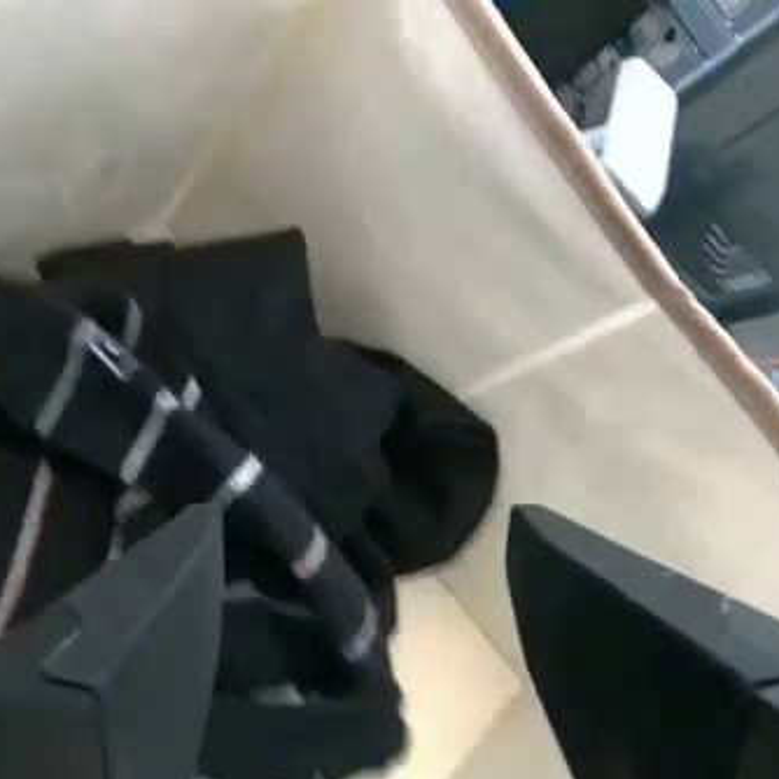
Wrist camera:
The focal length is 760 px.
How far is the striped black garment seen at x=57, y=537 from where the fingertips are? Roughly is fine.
83 mm
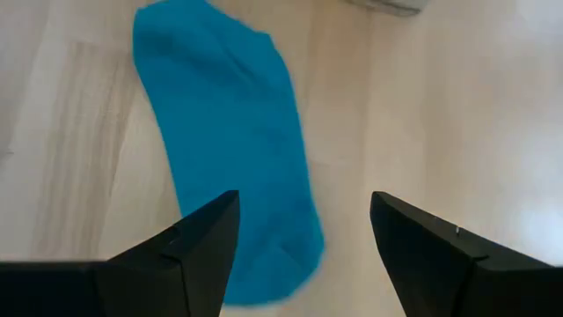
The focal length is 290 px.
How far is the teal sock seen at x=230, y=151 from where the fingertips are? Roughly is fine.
71 mm
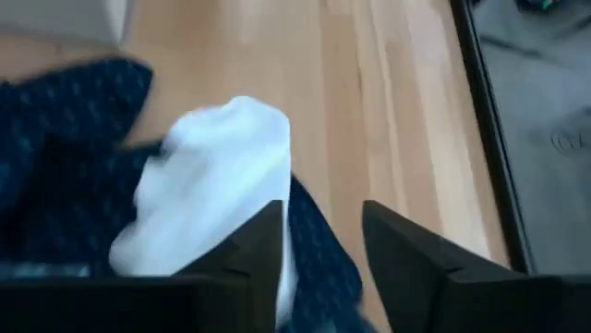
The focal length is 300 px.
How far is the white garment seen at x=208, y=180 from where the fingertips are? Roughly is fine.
100 mm
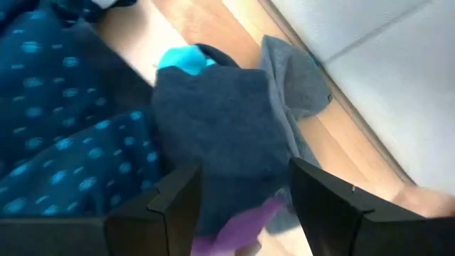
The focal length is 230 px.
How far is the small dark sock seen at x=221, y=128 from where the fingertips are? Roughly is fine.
40 mm
